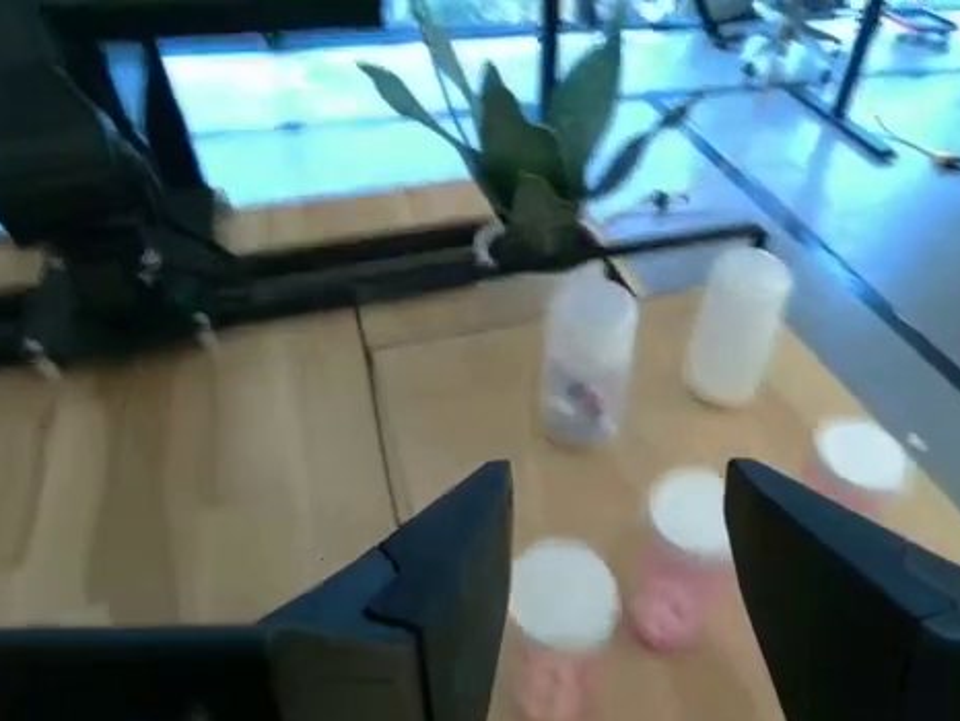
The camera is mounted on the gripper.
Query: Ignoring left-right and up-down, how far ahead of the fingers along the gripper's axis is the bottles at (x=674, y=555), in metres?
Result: Around 0.048m forward.
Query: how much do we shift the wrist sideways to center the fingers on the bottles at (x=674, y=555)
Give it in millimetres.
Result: 17mm right or so.
